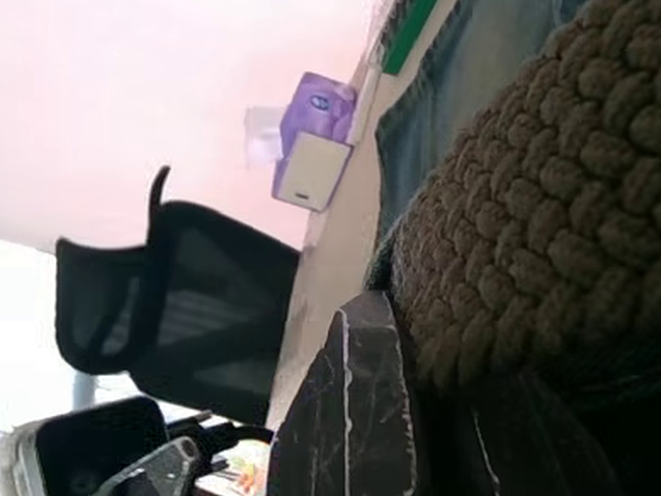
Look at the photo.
Q: How far does the camera sit from the surface at (449, 401)?
A: approximately 2.7 inches
Q: Along the viewing direction, how far away is the surface at (520, 303)?
A: approximately 2.6 inches
Q: please estimate depth for the surface at (231, 225)
A: approximately 38.8 inches
